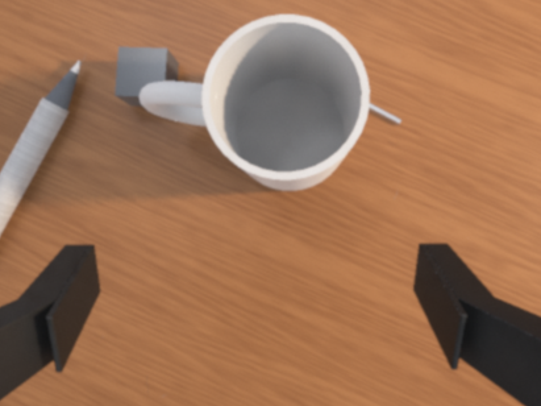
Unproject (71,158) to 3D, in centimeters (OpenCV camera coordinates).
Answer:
(-11.4, -2.6, 29.5)

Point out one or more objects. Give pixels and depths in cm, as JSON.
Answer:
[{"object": "mug", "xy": [275, 100], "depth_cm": 28.5}, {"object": "block", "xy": [142, 71], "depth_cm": 26.7}, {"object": "marker", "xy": [17, 172], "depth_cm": 28.2}]

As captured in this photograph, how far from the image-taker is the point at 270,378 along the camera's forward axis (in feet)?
0.94

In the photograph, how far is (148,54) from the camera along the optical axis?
268mm

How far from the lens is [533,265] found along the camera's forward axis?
279mm

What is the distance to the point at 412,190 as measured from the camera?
11.18 inches

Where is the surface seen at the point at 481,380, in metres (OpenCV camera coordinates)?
(0.110, 0.093, 0.280)

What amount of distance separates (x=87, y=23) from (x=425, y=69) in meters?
0.20

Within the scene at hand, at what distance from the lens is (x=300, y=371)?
0.28 meters

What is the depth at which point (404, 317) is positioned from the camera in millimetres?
283

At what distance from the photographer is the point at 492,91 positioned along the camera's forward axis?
0.927 feet

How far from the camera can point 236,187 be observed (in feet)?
0.95
